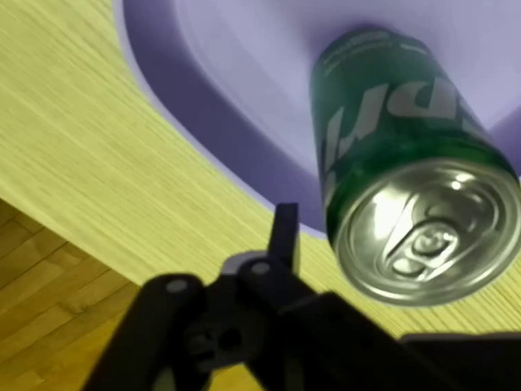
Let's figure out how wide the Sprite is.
5.0cm
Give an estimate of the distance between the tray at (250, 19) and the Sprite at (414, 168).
11.9cm
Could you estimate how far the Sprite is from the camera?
12.8cm
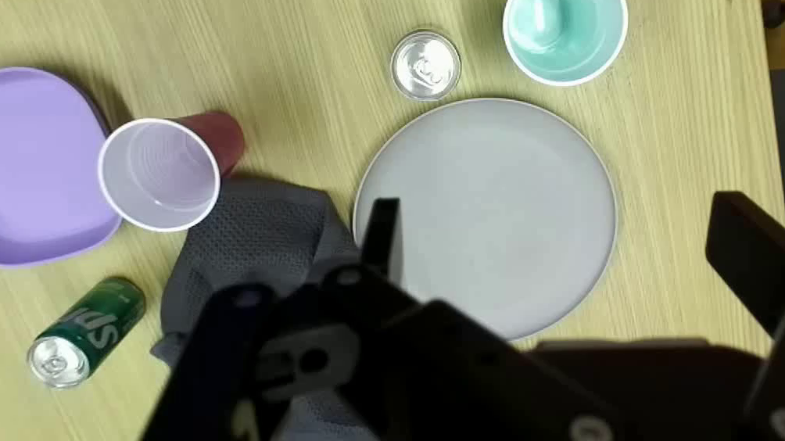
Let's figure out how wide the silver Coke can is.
5.5cm
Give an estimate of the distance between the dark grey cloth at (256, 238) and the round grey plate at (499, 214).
24.0cm
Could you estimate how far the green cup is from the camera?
53.8cm
